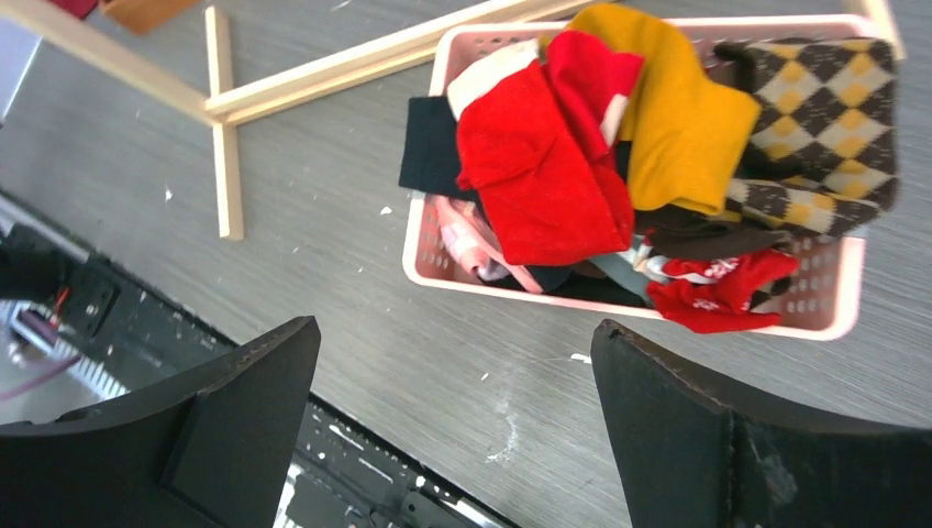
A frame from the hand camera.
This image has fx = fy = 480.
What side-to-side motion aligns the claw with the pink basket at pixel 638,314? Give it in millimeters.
The horizontal offset in the image from the tool tip to the pink basket at pixel 638,314 is 121 millimeters to the right.

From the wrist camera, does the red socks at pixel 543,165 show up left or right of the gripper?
For alignment with the red socks at pixel 543,165, the direction of travel is right.

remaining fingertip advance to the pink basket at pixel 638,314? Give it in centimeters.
Projected onto the approach axis, the distance from the fingertips to the pink basket at pixel 638,314 comes to 10 centimeters.

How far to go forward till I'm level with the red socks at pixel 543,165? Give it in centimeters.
The along-axis distance from the fingertips to the red socks at pixel 543,165 works out to 15 centimeters.

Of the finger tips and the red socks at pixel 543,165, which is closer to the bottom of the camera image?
The finger tips are nearer the bottom of the camera image than the red socks at pixel 543,165.

